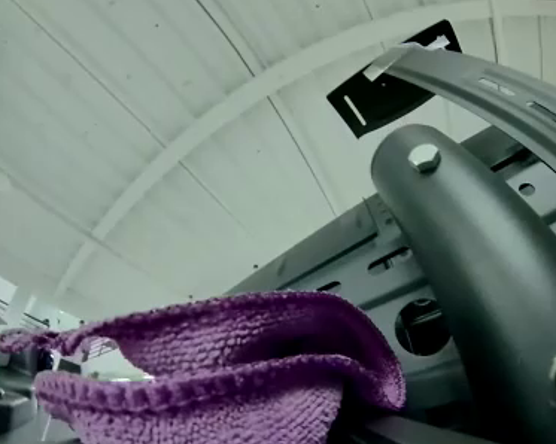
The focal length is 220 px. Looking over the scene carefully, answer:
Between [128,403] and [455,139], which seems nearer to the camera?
[128,403]

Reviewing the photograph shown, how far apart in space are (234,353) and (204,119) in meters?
1.384

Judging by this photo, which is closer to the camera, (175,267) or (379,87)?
(379,87)

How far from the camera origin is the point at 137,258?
2.040 metres

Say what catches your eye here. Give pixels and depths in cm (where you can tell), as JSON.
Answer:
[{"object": "thick bolted stand column", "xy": [489, 277]}, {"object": "cloth", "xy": [219, 382], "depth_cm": 4.7}]

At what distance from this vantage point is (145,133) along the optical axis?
4.589 feet

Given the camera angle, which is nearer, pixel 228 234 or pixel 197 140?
pixel 197 140

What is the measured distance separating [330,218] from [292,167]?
56.7 centimetres

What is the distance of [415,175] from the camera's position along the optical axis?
3.53 inches

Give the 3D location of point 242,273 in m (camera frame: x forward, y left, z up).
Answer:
(2.325, 0.384, -0.533)

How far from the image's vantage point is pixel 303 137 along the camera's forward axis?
1.492 meters

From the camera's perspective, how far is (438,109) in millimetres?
1316

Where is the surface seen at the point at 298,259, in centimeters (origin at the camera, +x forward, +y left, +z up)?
(37.2, -3.5, -6.3)

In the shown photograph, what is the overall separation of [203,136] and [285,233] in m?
1.053

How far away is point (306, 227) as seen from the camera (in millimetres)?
1977

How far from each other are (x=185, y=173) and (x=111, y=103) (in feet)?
2.238

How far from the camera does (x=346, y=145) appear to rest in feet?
5.002

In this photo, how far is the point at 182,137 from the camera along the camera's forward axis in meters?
1.283
